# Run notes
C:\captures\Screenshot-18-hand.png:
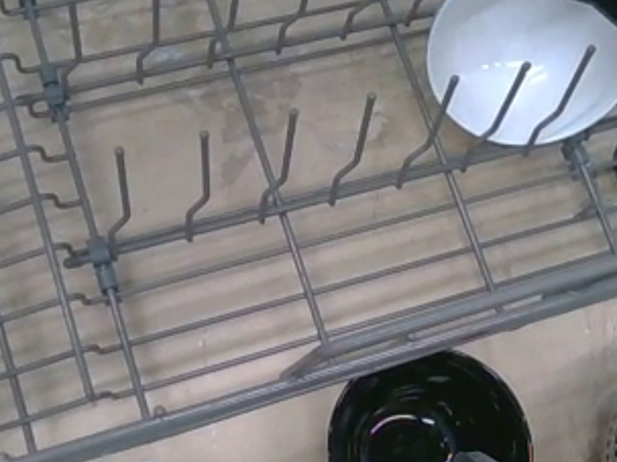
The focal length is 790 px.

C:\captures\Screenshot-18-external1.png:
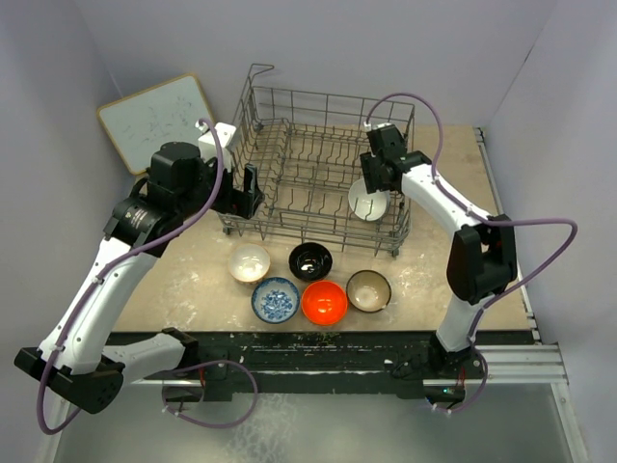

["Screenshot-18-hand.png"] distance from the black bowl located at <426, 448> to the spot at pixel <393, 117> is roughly 0.222 m
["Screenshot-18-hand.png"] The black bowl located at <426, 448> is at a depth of 0.458 m.
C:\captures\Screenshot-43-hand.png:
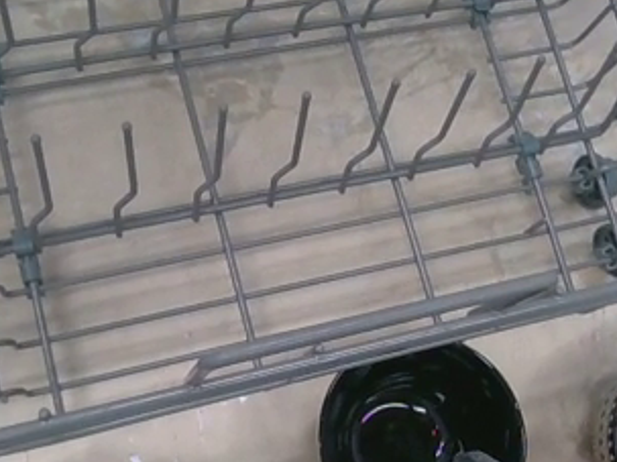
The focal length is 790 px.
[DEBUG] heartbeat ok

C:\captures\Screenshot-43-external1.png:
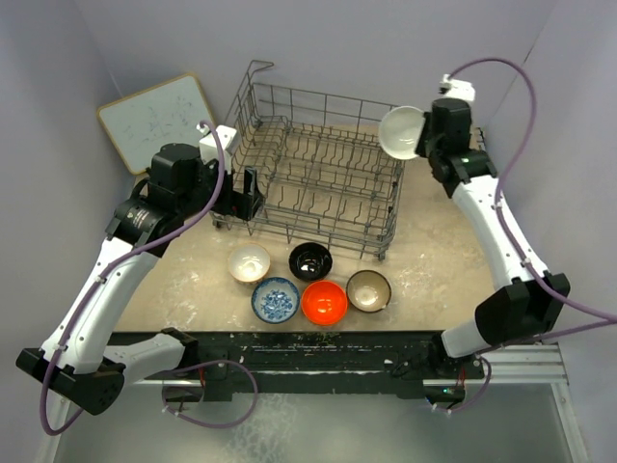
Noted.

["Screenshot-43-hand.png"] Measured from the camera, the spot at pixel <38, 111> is 0.484 m away.
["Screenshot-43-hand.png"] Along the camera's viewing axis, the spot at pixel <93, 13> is 0.504 m out.
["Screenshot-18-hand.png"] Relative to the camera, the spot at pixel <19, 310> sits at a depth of 0.452 m.
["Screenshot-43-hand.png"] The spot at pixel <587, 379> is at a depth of 0.506 m.
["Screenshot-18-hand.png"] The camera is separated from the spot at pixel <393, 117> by 0.548 m.
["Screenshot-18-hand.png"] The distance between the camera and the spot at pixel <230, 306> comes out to 0.481 m.
